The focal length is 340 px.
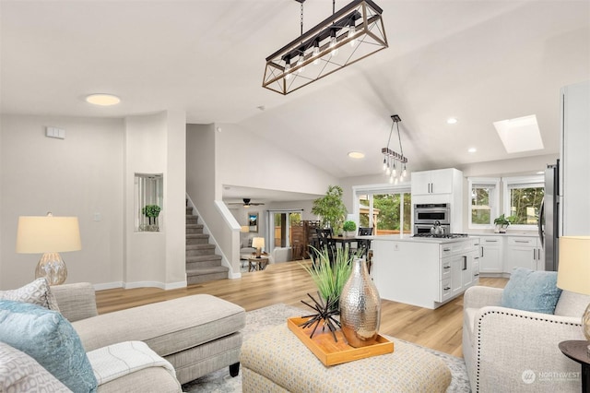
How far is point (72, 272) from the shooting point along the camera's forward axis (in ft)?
15.6

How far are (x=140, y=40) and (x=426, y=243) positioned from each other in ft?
12.2

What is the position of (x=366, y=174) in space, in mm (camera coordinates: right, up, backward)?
(1763, 535, -8312)

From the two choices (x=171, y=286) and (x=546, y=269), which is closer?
(x=546, y=269)

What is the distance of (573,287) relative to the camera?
138cm

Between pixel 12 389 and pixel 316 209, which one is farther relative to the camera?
pixel 316 209

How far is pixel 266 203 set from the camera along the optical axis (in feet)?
37.7

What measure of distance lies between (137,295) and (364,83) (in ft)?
14.0

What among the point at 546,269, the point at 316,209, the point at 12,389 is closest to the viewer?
the point at 12,389

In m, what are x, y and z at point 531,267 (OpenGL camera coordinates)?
(4.19, -1.27, -5.96)

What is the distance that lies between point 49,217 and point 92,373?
1612 mm

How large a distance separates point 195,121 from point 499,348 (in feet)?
18.2

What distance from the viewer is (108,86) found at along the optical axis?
380 centimetres

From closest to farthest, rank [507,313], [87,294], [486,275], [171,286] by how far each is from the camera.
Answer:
[507,313], [87,294], [171,286], [486,275]

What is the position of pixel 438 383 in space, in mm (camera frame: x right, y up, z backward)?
(633, -824, -1486)

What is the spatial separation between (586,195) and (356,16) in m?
1.98

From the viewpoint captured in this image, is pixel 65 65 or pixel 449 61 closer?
pixel 65 65

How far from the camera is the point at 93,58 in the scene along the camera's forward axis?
3.13 meters

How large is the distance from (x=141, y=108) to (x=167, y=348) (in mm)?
3836

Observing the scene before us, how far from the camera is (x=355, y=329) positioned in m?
1.57

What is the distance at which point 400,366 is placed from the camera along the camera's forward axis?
4.79 feet

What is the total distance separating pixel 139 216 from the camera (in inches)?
207

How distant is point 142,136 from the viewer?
5.18 meters
